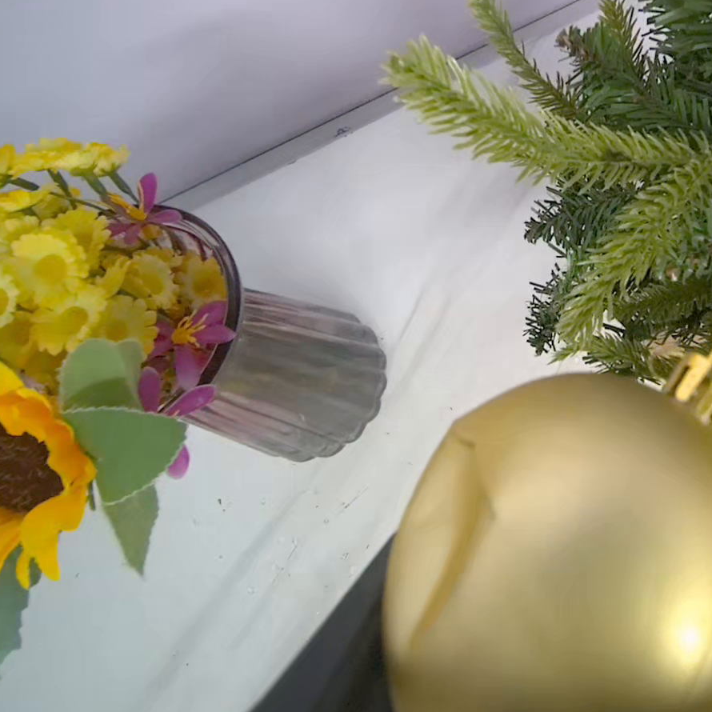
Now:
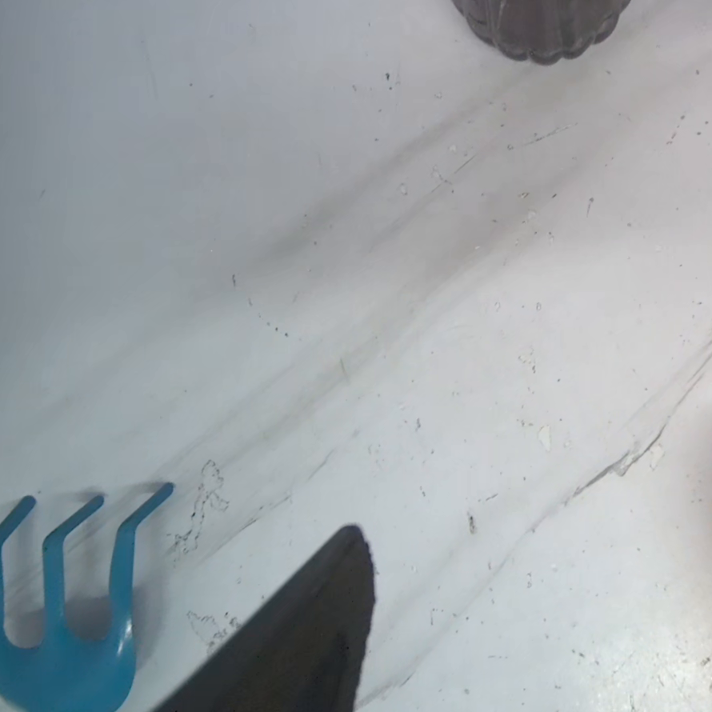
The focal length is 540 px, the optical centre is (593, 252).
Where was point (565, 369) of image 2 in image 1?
hidden
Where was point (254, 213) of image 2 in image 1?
[131, 659]
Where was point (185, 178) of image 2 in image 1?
[67, 654]
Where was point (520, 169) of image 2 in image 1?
[337, 535]
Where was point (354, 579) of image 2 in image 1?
on the gripper
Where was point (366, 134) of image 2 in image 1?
[212, 555]
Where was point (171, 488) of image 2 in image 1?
out of view
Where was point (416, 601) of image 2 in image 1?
out of view
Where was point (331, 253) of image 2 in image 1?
[202, 667]
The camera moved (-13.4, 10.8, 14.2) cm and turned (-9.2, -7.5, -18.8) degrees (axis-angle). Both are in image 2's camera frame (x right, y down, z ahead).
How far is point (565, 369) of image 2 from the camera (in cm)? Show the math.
Match in image 1: hidden, so can't triangulate
Estimated depth ≈ 27.5 cm
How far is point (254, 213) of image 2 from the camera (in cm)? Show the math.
Match in image 1: (131, 659)
Lens distortion: small, but non-square pixels can throw off triangulation
Estimated depth ≈ 28.7 cm
